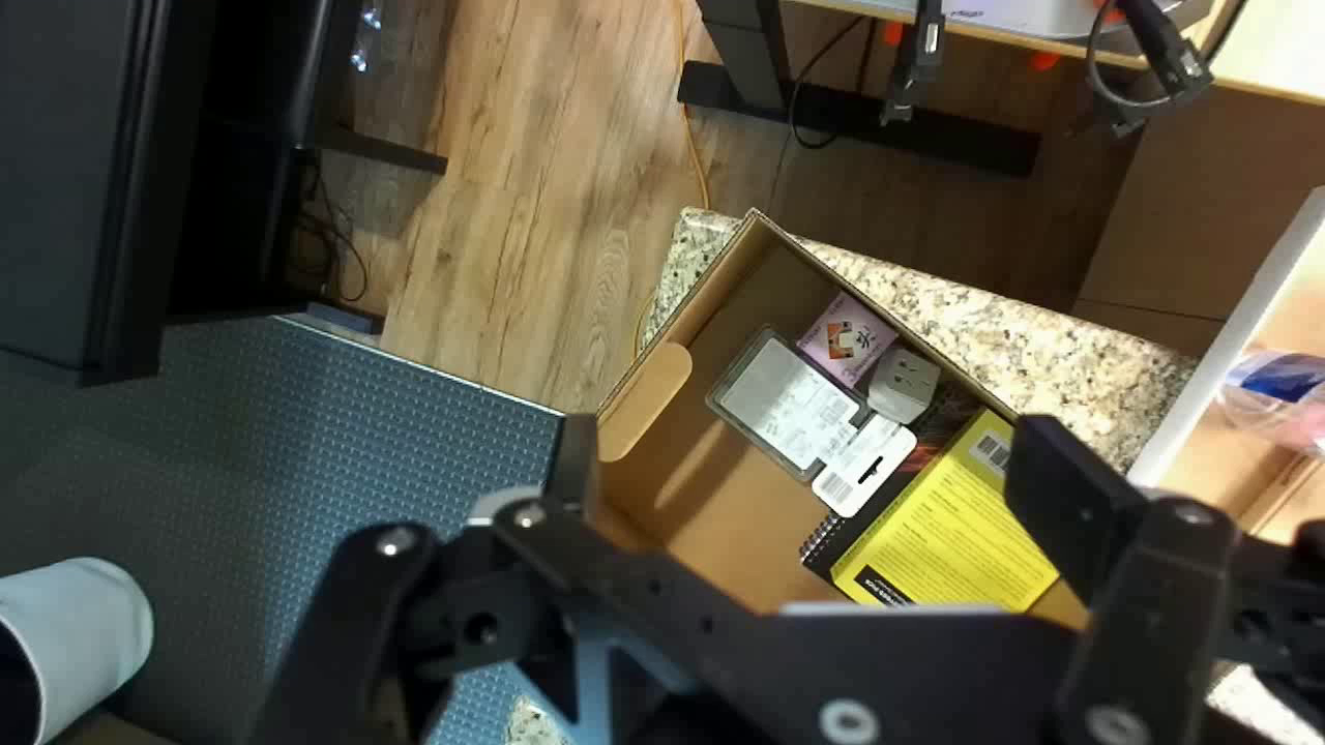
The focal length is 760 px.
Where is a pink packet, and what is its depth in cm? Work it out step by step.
Location: (846, 335)
Opposite edges: (822, 367), (870, 311)
Size in pixels = sqrt((870 - 822)^2 + (367 - 311)^2) = 74 px
Physical size: about 6.1 cm
Distance = focal length * physical size / size in pixels = 760 * 6.1 / 74 = 62.6 cm
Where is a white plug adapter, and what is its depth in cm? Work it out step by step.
Location: (903, 386)
Opposite edges: (873, 372), (930, 401)
Size in pixels = sqrt((930 - 873)^2 + (401 - 372)^2) = 64 px
Physical size: about 5.4 cm
Distance = focal length * physical size / size in pixels = 760 * 5.4 / 64 = 64.1 cm
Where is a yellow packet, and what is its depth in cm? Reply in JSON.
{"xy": [947, 524], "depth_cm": 67.0}
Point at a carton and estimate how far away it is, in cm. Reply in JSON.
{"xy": [1252, 324], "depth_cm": 61.7}
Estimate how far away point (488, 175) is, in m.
1.67
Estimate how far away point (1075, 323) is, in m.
0.67
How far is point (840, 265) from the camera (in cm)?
70.4
